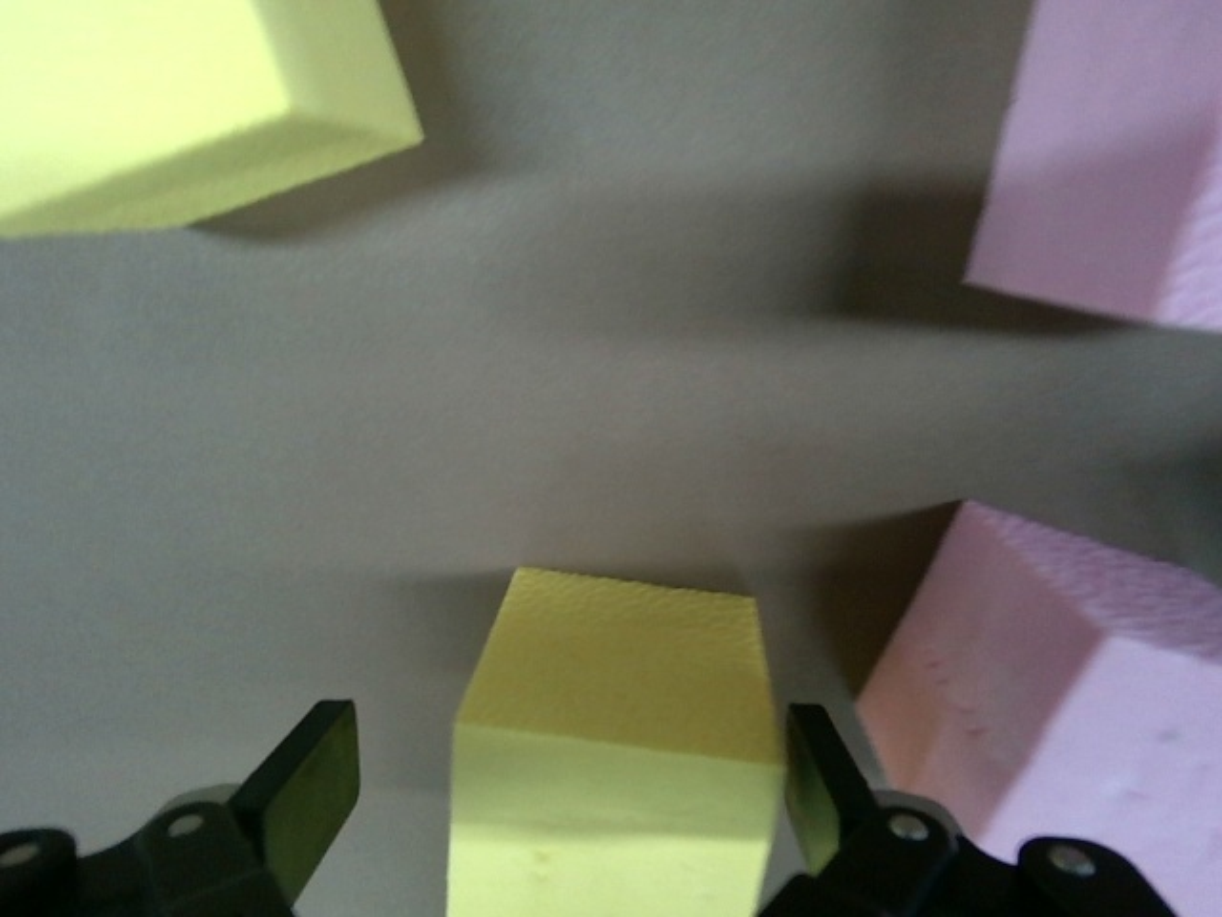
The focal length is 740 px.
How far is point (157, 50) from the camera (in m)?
0.097
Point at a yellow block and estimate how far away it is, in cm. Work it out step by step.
Position in the image: (617, 746)
Endpoints: (454, 741), (779, 755)
Span in the image = sqrt((779 - 454)^2 + (755 - 741)^2) = 325 px
Actual span: about 5.8 cm
Depth = focal length * actual span / span in the image = 740 * 5.8 / 325 = 13.2 cm
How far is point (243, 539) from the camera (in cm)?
18.9
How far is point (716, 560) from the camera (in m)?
0.185
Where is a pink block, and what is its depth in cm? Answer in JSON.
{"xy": [1041, 696], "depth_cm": 13.0}
